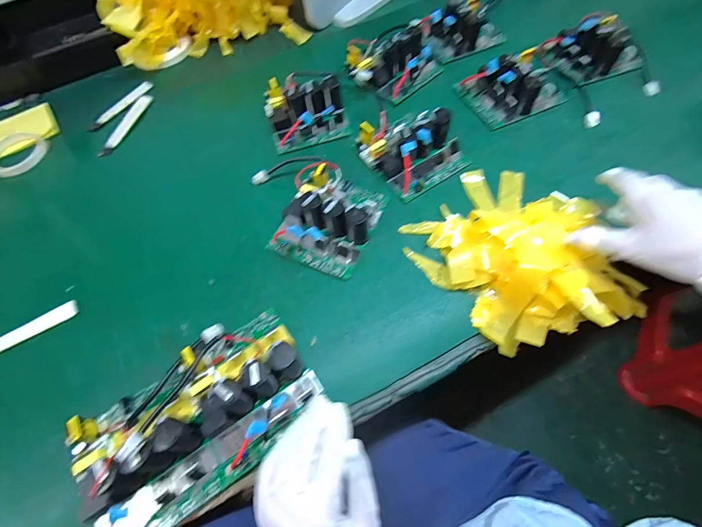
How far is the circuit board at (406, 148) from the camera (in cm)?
51.4
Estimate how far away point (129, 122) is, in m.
0.612
